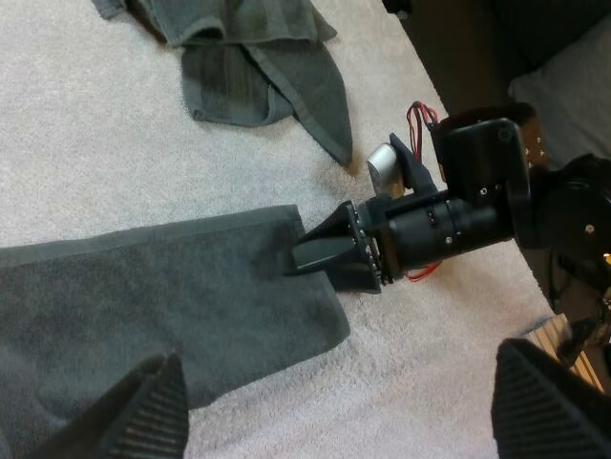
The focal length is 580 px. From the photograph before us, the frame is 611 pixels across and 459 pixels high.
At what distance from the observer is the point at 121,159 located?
0.47m

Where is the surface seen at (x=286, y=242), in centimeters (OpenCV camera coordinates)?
(-2.8, 0.2, 52.0)

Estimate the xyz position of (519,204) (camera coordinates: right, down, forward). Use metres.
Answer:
(0.137, -0.025, 0.398)

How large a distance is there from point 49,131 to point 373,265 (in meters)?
0.27

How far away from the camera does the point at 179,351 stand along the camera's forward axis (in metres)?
0.43

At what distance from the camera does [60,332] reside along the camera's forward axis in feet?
1.29

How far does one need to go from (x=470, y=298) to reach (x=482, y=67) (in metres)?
0.83

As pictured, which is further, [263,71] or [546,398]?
[263,71]

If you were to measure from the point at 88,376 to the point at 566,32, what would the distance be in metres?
1.28

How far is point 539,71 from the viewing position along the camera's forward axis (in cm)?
134.8

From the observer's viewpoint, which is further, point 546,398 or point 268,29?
point 268,29

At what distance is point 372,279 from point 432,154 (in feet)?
0.91

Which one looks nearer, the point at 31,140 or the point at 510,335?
the point at 31,140

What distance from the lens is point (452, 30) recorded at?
4.172ft

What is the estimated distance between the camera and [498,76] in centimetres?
132.5

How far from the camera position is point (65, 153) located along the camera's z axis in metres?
0.45

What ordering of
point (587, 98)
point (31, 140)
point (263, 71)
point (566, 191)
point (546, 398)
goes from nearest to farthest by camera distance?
point (546, 398) → point (566, 191) → point (31, 140) → point (263, 71) → point (587, 98)

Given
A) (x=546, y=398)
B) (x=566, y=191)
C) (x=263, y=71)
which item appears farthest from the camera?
(x=263, y=71)

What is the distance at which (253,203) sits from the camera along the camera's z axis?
52.1cm

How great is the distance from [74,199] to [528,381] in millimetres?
412

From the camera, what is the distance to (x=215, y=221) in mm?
491

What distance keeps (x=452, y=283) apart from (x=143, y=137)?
343mm

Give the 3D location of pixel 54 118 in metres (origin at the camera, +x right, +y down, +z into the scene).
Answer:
(-0.204, -0.095, 0.455)
